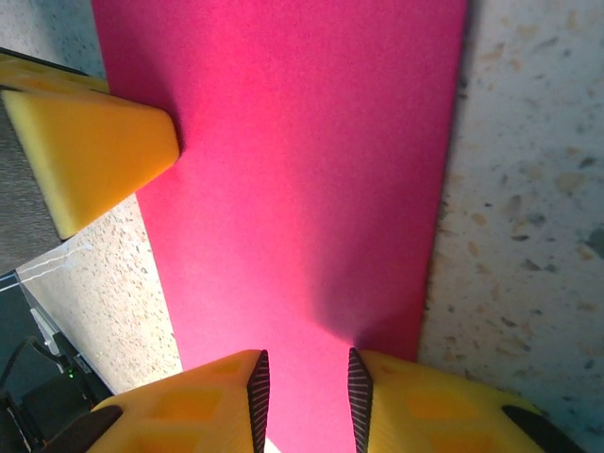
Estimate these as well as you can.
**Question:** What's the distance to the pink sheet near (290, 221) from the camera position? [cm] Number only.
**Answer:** 9.2

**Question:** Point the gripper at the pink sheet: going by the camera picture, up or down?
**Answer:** up

